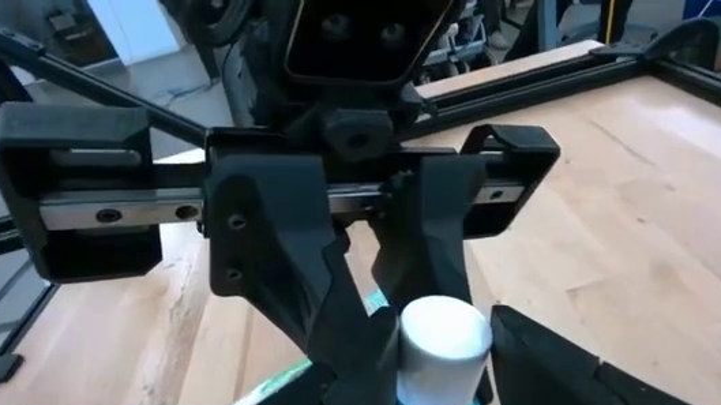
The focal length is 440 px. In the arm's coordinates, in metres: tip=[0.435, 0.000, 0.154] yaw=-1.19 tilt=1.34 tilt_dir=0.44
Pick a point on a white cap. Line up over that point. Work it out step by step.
White cap: pixel (445, 326)
Spot straight below the gripper: (443, 323)
Gap right in the picture ≈ 0.001 m
Gap up in the picture ≈ -0.005 m
Picture right, in the arm's axes = (cos(yaw), sin(yaw)) = (cos(-1.19), sin(-1.19)) = (0.372, -0.928)
Picture up, in the arm's axes = (-sin(yaw), cos(yaw)) = (0.928, 0.372)
Move = gap right * picture right + gap up * picture up = 0.001 * (0.372, -0.928) + (-0.005) * (0.928, 0.372) = (-0.004, -0.003) m
Target = tip + move = (0.435, 0.000) + (-0.004, -0.003) = (0.431, -0.003) m
Length of the move = sqrt((-0.004)^2 + (-0.003)^2) = 0.005 m
Lined up before the move (within 0.02 m)? 0.005 < 0.02, so yes
